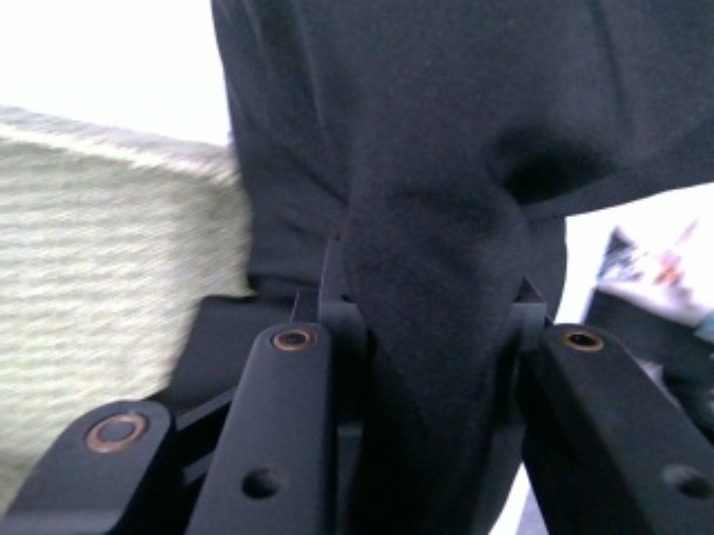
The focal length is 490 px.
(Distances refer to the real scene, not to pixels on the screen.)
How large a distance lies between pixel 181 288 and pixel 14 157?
0.136 m

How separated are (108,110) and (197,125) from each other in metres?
0.058

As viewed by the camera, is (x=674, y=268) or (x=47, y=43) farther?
(x=674, y=268)

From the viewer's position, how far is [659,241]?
34.5 cm

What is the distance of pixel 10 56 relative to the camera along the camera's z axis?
1.011ft

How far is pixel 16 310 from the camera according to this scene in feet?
1.148

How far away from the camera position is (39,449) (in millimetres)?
376

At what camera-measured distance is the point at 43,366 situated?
0.358 meters

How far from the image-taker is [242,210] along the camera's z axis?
312 mm

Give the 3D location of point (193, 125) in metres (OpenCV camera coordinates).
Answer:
(-0.102, -0.088, 0.305)

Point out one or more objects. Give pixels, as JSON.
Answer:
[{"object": "cloth", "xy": [440, 224]}]

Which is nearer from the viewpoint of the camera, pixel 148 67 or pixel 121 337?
pixel 148 67

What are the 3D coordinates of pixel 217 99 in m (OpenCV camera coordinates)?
(-0.085, -0.103, 0.299)

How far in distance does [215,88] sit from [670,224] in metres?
0.326

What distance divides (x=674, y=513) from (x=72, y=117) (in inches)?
14.21

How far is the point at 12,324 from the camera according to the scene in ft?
1.158

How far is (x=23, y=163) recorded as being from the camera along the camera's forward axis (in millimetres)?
323

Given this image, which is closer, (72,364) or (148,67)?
(148,67)
